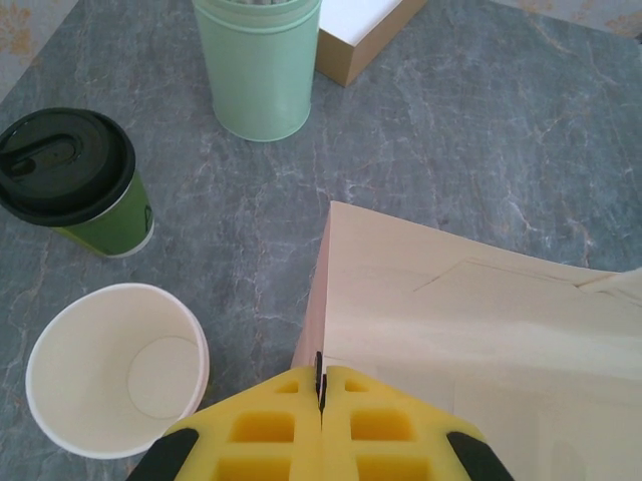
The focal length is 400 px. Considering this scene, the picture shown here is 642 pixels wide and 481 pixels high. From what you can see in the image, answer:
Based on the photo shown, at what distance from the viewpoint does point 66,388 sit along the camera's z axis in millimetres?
212

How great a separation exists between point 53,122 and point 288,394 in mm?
274

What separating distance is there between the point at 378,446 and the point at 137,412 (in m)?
0.28

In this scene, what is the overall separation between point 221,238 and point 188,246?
31 millimetres

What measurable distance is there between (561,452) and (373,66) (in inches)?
16.51

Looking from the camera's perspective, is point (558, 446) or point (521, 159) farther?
point (521, 159)

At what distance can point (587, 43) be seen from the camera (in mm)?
525

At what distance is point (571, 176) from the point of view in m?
0.44

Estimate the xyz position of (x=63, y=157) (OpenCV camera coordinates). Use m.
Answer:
(-0.165, -0.055, 0.255)

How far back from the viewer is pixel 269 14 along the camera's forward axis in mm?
279

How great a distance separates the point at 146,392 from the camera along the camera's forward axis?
0.977 feet

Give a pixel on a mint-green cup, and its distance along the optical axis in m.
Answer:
[259, 65], 0.321 m

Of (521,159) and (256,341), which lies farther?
(521,159)

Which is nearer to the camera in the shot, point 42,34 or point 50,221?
point 50,221

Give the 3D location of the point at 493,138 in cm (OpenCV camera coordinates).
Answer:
(20.2, -11.7, 44.8)

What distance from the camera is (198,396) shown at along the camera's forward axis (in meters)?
0.21

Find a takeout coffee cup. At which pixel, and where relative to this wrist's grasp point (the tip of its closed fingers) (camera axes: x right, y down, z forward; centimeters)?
(70, 180), offset (-15.7, -7.3, 15.4)

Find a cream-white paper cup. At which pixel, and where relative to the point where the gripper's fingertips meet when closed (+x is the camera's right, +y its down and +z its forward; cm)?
[115, 366], offset (-14.1, 5.3, 18.1)

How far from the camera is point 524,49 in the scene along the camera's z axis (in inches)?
20.05

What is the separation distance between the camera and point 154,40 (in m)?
0.46
